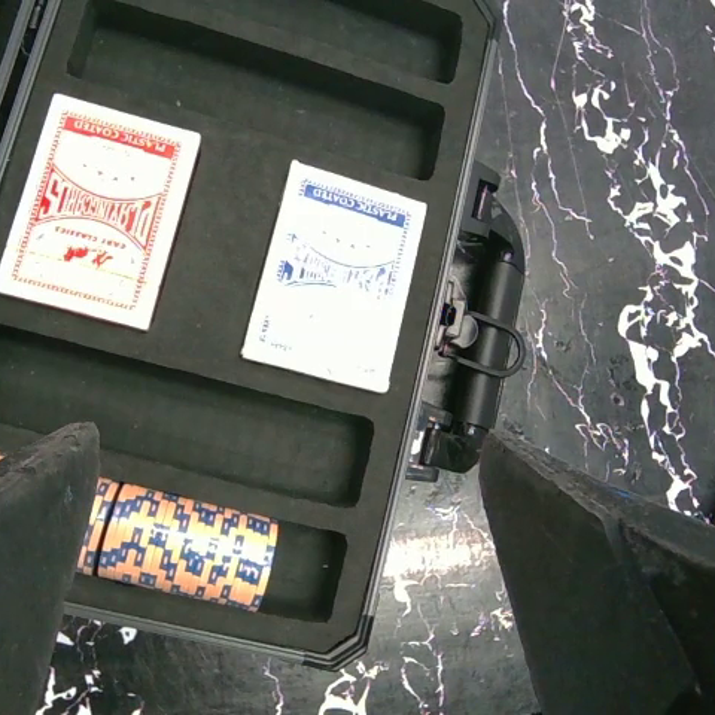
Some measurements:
Is the blue card deck at [334, 276] within a radius of 80 millimetres around the gripper fingertips? (Y/N)
N
How far am I from the case handle, measured at the fingertips, in millimetres?
Close to 210 millimetres.
Tell me how far the end effector's fingertips are from the red card deck at [99, 209]. Give it in millimetres.
170 millimetres away.
